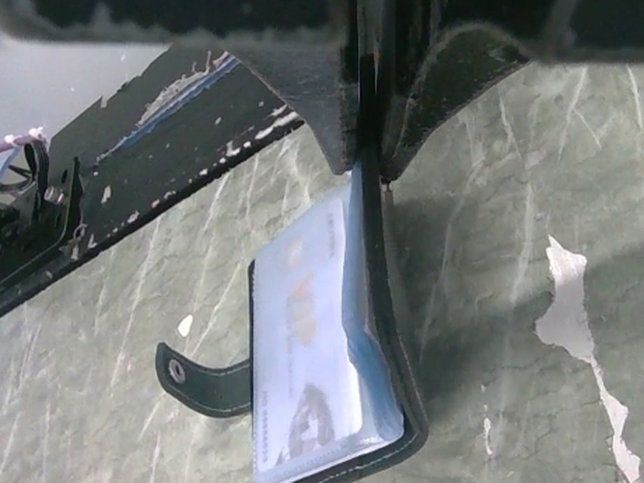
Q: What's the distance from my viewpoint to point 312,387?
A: Approximately 7.4 inches.
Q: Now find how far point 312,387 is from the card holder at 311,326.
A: Approximately 0.8 inches.
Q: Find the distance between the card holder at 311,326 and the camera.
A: Approximately 7.8 inches.
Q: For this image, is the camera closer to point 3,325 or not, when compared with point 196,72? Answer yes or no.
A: No.
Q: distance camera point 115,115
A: Approximately 15.9 inches.
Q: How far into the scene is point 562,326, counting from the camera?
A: Approximately 6.9 inches.
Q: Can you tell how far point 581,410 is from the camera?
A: Approximately 6.5 inches.
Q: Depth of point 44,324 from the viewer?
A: Approximately 15.0 inches.
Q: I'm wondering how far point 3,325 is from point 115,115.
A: Approximately 6.4 inches.
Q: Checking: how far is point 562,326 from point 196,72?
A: Approximately 10.2 inches.
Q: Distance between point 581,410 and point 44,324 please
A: Approximately 12.9 inches.
